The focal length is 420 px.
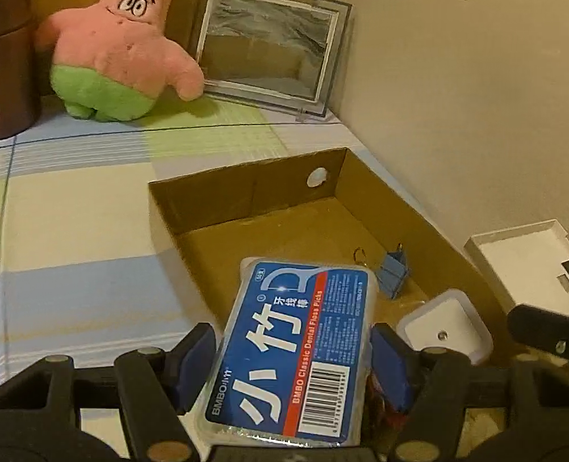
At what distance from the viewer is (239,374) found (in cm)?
13.3

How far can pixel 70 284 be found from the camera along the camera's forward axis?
1.043 feet

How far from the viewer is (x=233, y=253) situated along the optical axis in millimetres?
375

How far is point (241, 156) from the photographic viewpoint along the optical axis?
19.59 inches

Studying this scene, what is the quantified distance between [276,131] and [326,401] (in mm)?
471

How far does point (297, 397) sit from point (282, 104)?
519mm

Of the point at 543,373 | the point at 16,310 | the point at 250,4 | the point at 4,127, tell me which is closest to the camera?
the point at 543,373

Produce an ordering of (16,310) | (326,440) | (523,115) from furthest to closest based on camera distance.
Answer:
(523,115)
(16,310)
(326,440)

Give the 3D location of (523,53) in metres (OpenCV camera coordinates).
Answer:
(0.225, -0.169, 0.329)

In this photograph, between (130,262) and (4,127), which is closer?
(130,262)

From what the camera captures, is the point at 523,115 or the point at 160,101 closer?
the point at 523,115

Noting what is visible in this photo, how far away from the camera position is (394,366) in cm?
11.1

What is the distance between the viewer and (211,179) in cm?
36.0

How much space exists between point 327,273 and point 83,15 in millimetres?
478

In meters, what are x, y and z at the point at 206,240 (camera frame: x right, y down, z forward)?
(-0.071, 0.009, 0.379)

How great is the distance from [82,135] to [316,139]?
0.305m

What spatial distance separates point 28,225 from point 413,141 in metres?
0.439

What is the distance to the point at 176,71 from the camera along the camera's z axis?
48.8 centimetres

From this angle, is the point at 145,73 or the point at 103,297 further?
the point at 145,73

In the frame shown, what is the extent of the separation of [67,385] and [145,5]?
1.685 feet

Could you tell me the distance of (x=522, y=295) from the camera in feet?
0.641

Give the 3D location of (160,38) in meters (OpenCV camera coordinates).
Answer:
(-0.156, -0.239, 0.475)

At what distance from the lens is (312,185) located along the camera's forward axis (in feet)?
1.435
